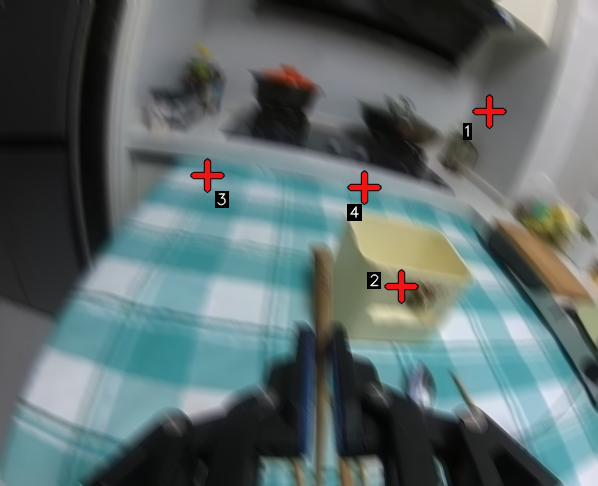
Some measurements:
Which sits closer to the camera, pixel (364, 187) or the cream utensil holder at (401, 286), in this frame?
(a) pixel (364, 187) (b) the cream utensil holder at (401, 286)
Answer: (b)
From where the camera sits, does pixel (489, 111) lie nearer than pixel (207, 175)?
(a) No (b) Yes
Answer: (a)
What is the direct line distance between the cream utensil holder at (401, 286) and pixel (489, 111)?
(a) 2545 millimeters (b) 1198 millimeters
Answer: (b)
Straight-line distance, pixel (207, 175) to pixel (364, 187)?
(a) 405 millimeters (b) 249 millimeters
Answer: (a)
